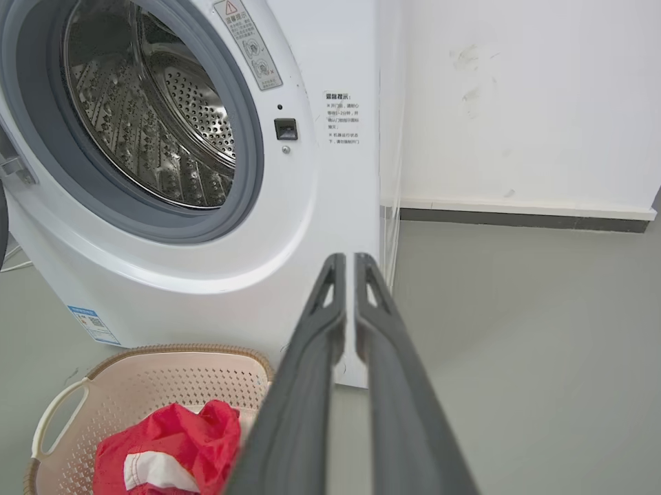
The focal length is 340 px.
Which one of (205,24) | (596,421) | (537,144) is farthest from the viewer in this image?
(537,144)

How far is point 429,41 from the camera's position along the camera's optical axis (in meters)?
0.769

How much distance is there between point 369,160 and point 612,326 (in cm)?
69.1

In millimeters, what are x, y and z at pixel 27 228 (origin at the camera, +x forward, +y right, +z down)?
(539, -482, -30)

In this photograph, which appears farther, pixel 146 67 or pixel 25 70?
pixel 146 67

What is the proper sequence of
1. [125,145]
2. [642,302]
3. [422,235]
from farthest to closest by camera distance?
[422,235]
[642,302]
[125,145]

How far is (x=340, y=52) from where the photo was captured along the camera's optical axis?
0.283 metres

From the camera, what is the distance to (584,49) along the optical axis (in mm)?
690

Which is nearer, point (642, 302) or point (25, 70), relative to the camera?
point (25, 70)

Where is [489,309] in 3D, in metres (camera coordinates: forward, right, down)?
(0.746, 0.357, 0.139)

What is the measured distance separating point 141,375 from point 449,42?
0.930 metres

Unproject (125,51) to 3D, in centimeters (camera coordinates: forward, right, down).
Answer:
(64.1, -39.1, -37.6)

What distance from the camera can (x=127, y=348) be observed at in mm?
754

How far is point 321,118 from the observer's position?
32.1 cm

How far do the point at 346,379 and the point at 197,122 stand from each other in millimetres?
645

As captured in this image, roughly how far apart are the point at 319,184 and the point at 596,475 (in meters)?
0.587

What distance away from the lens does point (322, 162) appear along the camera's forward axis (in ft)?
1.145

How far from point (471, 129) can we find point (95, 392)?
962 mm

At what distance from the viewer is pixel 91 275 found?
578 millimetres

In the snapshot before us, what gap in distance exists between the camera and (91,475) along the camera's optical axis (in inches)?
19.85

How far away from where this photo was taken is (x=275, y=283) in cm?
47.9

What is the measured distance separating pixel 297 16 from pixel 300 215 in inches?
8.20

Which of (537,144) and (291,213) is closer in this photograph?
(291,213)
